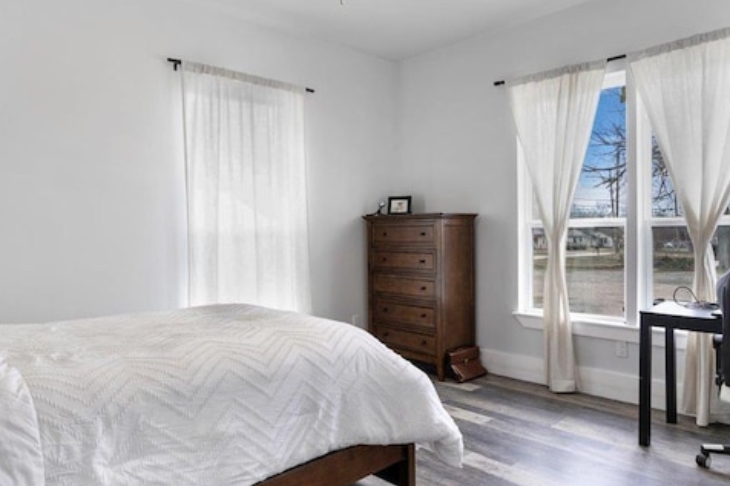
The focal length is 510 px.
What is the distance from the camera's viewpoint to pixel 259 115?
150 inches

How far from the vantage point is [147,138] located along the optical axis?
3415mm

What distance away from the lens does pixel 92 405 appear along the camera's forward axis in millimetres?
1458

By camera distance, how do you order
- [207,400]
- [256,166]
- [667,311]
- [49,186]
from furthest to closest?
[256,166] > [49,186] > [667,311] > [207,400]

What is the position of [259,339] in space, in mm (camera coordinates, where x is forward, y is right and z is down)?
(1900, -374, 351)

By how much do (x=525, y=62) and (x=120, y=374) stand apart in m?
3.39

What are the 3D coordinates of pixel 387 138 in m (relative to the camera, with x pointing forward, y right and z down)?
(4.71, 0.22, -0.96)

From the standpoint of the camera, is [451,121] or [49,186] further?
[451,121]

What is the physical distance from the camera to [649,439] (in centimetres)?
256

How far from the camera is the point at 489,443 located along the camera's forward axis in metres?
2.67

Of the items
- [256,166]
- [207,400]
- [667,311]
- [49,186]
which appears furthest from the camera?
[256,166]

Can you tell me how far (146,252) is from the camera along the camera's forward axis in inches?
134

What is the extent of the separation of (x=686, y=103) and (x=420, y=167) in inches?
86.5

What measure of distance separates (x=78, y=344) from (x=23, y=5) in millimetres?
2097

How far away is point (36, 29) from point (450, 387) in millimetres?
3383

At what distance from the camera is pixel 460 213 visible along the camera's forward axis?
13.4 feet

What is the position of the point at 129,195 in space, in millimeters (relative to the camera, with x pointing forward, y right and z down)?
(3341, -1448, -295)

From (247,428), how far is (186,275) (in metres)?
2.06

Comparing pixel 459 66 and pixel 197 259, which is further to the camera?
pixel 459 66

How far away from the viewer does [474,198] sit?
4.13 m

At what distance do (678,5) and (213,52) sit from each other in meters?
3.04

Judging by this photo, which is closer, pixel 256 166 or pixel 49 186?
pixel 49 186

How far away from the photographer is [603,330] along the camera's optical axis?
334cm
